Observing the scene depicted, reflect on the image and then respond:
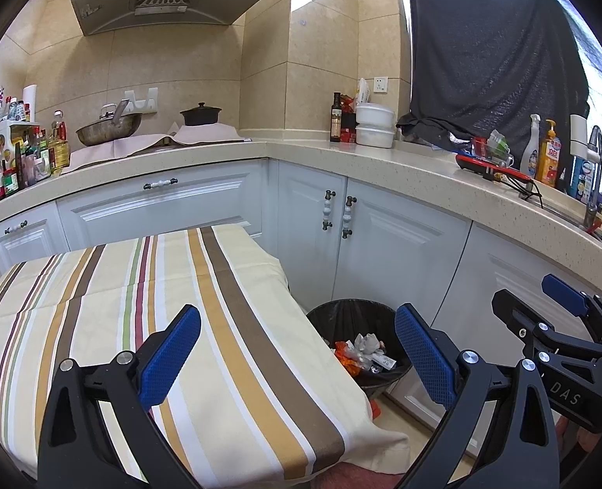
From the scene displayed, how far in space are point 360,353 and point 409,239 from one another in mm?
291

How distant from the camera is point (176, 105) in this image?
100.1cm

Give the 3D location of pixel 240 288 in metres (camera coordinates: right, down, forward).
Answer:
(-0.092, 0.067, 0.356)

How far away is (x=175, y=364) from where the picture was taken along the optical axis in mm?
81

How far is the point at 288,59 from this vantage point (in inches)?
31.28

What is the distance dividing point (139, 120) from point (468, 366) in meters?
1.129

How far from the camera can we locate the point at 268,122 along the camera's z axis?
1019 millimetres

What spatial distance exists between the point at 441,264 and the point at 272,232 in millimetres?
695

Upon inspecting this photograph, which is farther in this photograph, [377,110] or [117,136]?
[377,110]

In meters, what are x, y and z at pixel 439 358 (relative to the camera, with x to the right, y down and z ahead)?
(0.050, 0.041, 0.069)

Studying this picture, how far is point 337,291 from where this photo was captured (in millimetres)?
767

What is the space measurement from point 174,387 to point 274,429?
0.112 metres

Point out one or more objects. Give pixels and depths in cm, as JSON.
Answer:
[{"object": "black-lined trash bin", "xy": [351, 306], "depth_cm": 60.1}, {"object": "black pot", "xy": [200, 115], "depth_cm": 86.4}, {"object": "wok", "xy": [109, 131], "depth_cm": 60.1}]

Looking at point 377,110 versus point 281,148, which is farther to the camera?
point 377,110

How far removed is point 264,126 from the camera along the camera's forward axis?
1.054 meters

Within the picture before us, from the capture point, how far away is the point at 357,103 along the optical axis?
96.1cm

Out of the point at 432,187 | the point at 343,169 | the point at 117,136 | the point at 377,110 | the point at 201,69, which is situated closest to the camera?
the point at 432,187

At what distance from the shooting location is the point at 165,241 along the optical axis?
478 millimetres
